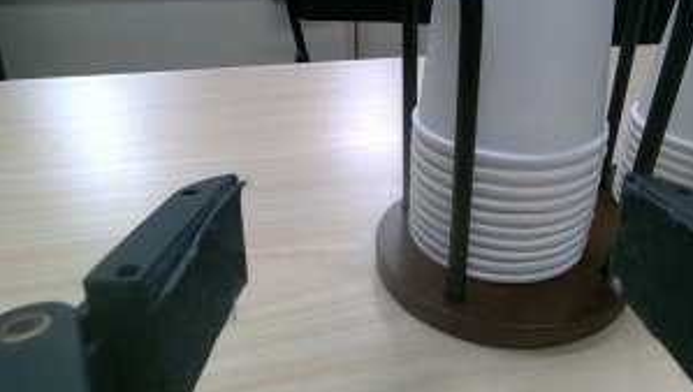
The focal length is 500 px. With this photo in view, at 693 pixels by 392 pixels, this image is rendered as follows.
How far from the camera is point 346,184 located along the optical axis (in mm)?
290

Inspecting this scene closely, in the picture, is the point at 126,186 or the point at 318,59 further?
the point at 318,59

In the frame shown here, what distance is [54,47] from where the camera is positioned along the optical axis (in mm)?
1433

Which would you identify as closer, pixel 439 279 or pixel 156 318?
pixel 156 318

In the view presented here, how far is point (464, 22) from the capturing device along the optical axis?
0.137 metres

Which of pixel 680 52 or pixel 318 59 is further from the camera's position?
pixel 318 59

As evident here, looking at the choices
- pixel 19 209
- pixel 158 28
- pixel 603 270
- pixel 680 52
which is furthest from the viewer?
pixel 158 28

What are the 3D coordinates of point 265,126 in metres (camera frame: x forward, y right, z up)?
(0.369, -0.058, 0.051)

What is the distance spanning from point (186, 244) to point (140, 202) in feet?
0.718

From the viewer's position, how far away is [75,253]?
9.37 inches

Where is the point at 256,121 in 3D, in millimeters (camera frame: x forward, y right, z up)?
(379, -67, 56)

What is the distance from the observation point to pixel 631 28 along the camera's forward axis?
216 millimetres

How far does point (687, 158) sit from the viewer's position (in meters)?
0.192

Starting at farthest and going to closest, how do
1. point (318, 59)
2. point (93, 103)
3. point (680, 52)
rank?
point (318, 59)
point (93, 103)
point (680, 52)

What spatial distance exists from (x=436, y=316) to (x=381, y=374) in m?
0.029

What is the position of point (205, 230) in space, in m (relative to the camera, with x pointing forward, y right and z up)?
(0.081, -0.022, -0.005)

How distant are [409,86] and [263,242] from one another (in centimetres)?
10.0

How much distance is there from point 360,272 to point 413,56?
0.094 metres

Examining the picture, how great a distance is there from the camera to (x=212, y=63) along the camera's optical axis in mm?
1535

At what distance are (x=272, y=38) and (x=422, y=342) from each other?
1.465 m

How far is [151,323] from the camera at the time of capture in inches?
2.60

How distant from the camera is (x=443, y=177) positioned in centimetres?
18.1

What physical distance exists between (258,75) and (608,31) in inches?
14.67
